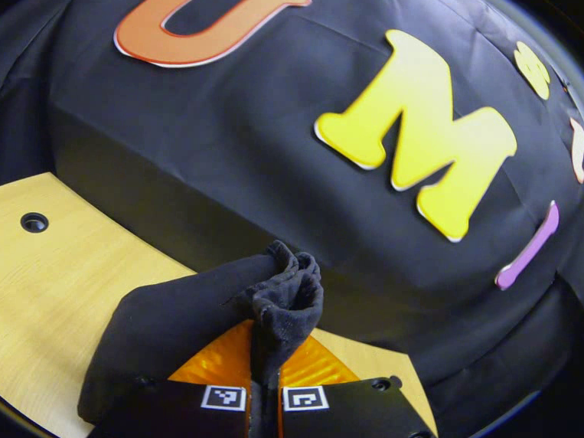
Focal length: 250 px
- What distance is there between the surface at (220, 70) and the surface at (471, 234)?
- 52.0 centimeters.
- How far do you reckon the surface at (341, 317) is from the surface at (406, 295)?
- 14.6 centimeters.
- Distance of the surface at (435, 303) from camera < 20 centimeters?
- No.
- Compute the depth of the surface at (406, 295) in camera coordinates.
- 44.5 centimeters.
